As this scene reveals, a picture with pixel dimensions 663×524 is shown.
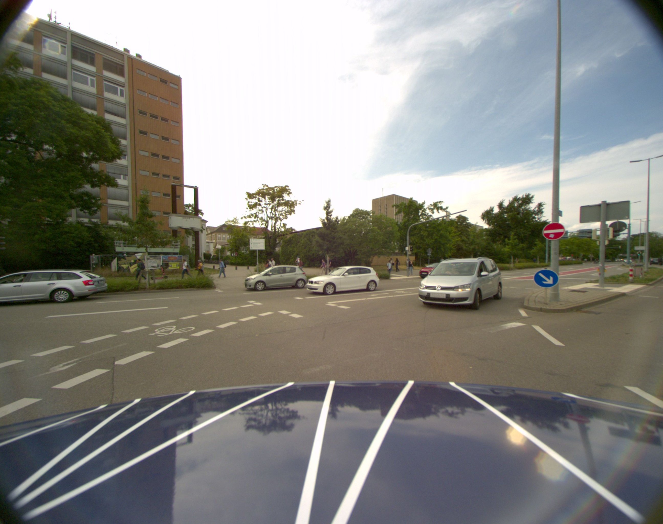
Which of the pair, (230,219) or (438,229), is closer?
(438,229)

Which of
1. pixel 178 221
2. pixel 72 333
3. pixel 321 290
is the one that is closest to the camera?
pixel 72 333

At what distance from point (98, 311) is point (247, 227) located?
46990 millimetres

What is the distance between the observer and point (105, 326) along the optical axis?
6.59m

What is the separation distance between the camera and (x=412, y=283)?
694 inches

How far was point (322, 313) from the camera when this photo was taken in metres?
7.74

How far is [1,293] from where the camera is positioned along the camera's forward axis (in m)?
9.43

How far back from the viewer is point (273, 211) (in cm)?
4563

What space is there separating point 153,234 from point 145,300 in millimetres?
4305

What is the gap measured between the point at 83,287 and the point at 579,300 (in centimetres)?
2035

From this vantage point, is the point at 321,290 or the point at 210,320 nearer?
the point at 210,320

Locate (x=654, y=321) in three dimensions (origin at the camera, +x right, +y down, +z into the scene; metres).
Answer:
(8.23, 1.46, 5.96)

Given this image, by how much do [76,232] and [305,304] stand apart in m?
24.3

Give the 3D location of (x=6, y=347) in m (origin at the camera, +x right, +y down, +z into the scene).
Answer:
(-7.02, 1.77, 5.01)

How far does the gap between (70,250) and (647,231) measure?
6095 cm

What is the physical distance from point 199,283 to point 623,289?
23.2 meters

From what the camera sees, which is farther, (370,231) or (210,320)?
(370,231)

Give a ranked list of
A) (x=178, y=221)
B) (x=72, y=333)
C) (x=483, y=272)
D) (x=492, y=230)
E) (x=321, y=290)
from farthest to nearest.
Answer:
(x=492, y=230)
(x=178, y=221)
(x=321, y=290)
(x=483, y=272)
(x=72, y=333)

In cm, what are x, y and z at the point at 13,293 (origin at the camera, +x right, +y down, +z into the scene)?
(-1317, 117, 961)

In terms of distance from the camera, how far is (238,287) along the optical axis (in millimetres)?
16144

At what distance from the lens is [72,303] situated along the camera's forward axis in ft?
34.6

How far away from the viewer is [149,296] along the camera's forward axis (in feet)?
42.1

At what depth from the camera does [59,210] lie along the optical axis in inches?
751
